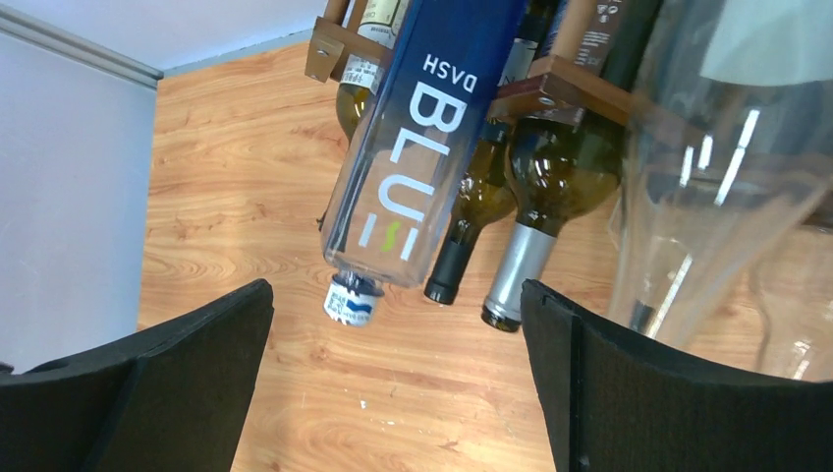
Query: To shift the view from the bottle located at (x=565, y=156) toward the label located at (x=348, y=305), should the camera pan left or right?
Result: Left.
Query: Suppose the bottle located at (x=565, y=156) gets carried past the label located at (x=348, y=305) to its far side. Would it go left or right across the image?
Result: Left.
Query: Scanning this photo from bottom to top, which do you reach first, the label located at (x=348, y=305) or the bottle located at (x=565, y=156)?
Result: The label.
